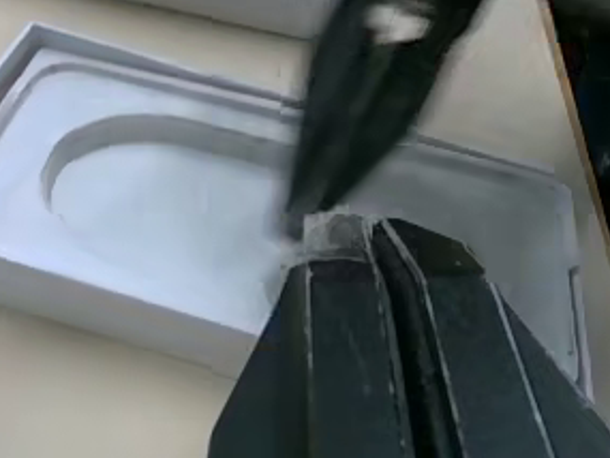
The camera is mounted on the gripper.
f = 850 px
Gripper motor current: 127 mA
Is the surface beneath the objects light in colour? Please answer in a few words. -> Yes, it is light.
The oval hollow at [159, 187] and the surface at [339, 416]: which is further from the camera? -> The oval hollow at [159, 187].
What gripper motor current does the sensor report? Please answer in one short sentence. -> The gripper motor current is 127 mA.
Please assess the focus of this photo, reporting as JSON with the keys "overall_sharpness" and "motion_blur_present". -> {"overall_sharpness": "low", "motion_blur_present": true}
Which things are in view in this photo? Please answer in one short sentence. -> A white tray-like box with a rounded recess, dark gripper fingers and a pale tabletop are in view.
